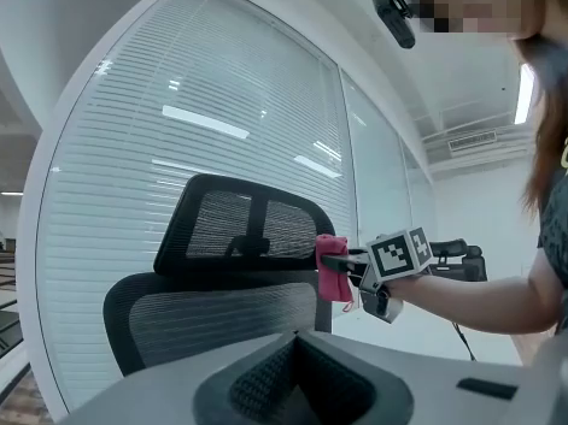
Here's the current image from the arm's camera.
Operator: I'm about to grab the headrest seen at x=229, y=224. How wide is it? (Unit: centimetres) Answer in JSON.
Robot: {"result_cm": 17.1}
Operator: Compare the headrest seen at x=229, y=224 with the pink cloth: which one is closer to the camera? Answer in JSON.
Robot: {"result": "headrest"}
